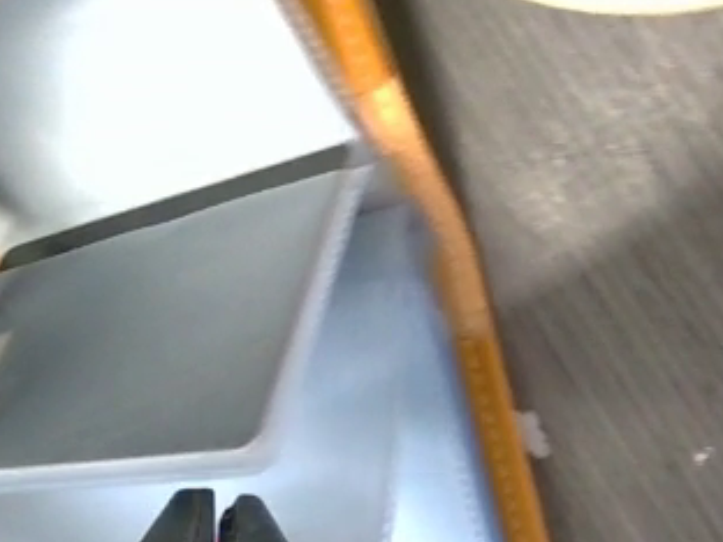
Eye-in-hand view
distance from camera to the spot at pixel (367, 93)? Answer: 15.1 centimetres
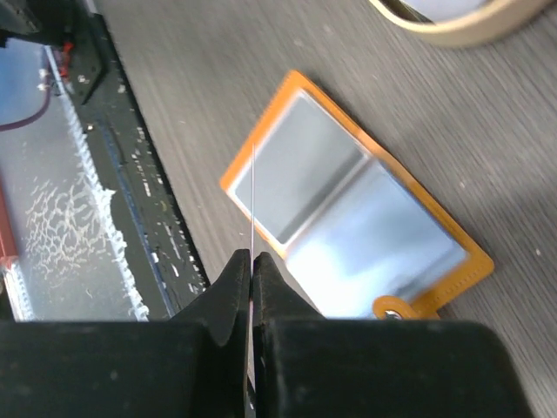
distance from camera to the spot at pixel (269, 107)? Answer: 24.5 centimetres
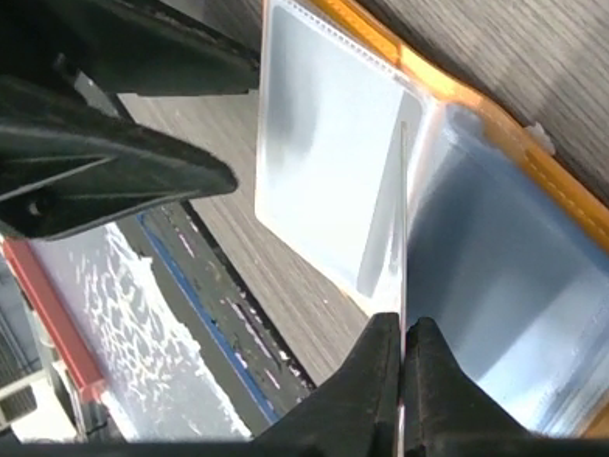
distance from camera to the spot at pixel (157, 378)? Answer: 55.7 centimetres
